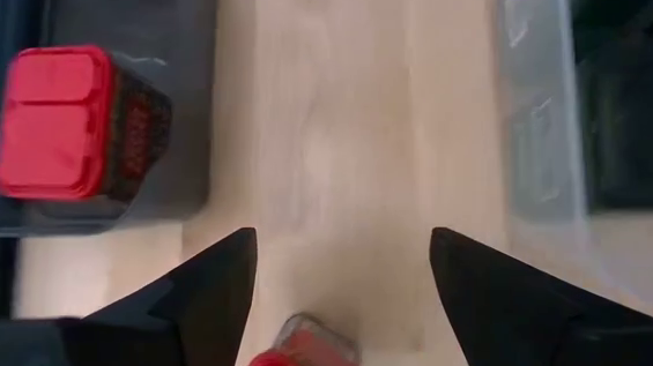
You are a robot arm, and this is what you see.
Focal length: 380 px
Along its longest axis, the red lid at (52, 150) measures 0.06 m.
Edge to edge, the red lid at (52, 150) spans 0.05 m.
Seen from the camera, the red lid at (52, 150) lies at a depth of 0.15 m.
